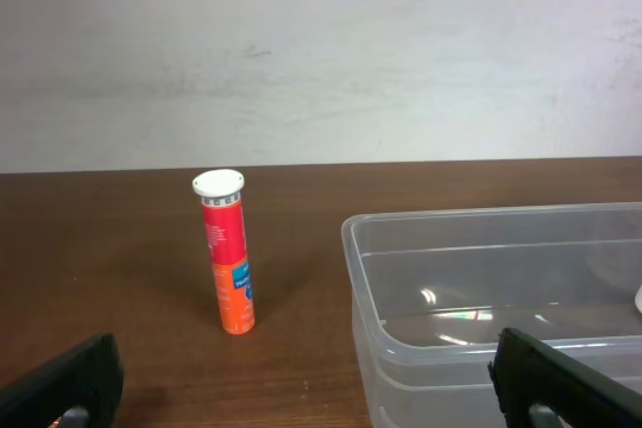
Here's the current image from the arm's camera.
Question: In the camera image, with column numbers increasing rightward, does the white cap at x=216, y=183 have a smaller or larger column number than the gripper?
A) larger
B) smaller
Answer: B) smaller

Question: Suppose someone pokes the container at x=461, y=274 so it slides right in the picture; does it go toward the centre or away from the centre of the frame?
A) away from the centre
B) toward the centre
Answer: A) away from the centre

